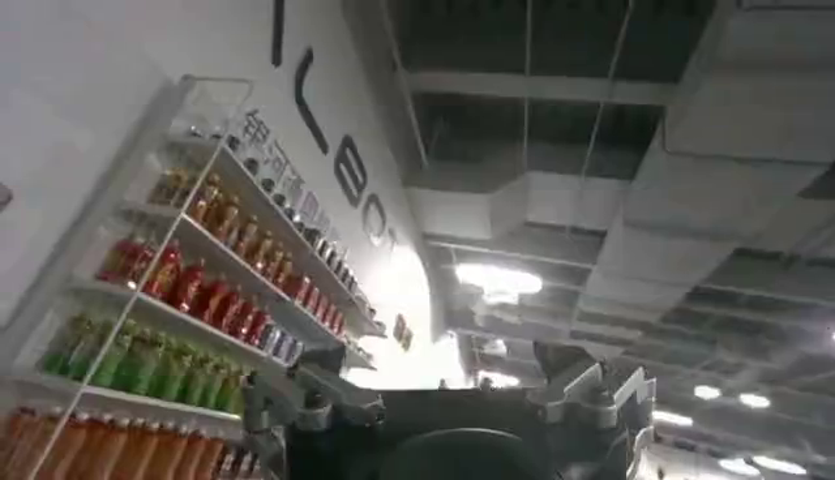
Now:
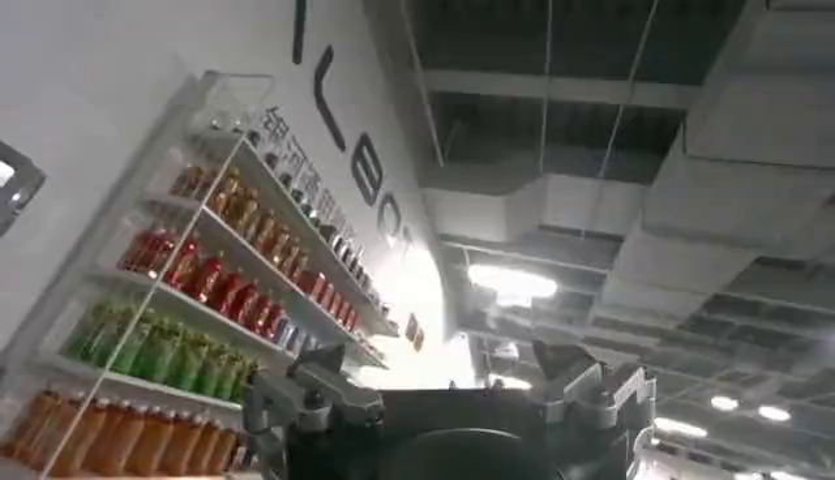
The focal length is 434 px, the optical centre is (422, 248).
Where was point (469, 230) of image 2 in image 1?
[454, 228]
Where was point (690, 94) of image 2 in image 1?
[668, 92]
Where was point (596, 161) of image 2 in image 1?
[579, 158]
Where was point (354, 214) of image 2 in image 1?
[338, 216]
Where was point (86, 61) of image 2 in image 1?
[56, 68]
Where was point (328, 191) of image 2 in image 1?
[311, 193]
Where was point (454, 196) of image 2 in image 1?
[439, 195]
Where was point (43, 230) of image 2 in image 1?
[15, 242]
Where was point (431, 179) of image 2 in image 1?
[415, 178]
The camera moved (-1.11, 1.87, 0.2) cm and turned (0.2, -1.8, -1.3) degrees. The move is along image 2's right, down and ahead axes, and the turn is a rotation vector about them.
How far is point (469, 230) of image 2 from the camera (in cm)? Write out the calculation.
Same point in image 1: (454, 228)
Lens distortion: small
Without the rotation = (454, 228) rotated by (-0.2, 1.8, 1.3) degrees = (468, 230)
Disparity in x = 468 − 469 = -1 px, too small to triangulate
Depth by eye ≈ 557.7 cm
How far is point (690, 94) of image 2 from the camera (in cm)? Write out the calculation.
Same point in image 1: (668, 92)
Lens distortion: small
Without the rotation = (668, 92) rotated by (-0.2, 1.8, 1.3) degrees = (690, 97)
Disparity in y = 97 − 94 = 3 px, too small to triangulate
Depth by eye ≈ 336.0 cm
